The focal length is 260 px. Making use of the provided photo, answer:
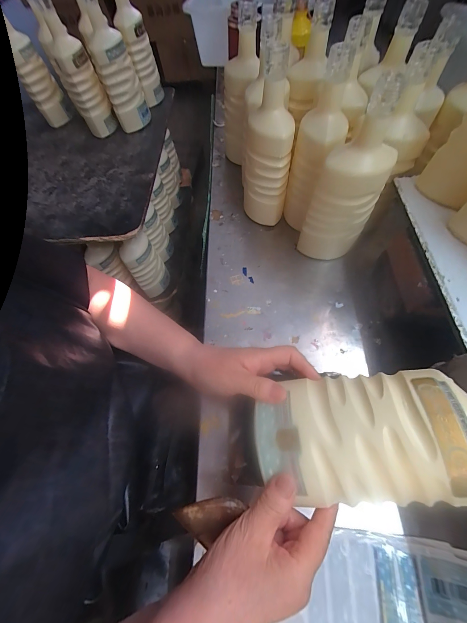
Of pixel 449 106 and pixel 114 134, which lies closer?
pixel 449 106

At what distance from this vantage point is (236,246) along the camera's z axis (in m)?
0.487

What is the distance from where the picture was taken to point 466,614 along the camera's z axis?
0.265 metres

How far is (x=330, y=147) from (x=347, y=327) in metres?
0.265

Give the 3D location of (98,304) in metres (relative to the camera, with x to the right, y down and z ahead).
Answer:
(-0.179, -0.011, 0.332)

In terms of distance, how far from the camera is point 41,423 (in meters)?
0.196

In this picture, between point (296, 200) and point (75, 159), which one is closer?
point (296, 200)

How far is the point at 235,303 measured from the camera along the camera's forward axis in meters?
0.432

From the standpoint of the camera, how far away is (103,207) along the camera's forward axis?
52.1 centimetres

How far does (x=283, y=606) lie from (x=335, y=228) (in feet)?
1.408

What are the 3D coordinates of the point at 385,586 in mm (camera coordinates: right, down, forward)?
(156, 282, 280)

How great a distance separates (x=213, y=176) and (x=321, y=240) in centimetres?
28.9

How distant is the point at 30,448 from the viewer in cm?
18.6

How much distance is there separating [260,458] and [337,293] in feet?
0.987

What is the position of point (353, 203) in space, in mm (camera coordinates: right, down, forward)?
(171, -155, 364)

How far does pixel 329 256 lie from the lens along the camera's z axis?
466mm

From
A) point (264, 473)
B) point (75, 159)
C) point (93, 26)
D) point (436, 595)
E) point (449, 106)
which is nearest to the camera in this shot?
point (264, 473)

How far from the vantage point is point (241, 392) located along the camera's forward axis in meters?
0.268

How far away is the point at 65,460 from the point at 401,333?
17.12 inches

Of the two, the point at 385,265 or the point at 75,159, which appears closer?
the point at 385,265

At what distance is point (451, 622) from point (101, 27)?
968mm

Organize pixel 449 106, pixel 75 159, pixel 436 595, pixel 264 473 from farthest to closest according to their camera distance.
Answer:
1. pixel 75 159
2. pixel 449 106
3. pixel 436 595
4. pixel 264 473

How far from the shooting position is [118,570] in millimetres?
271
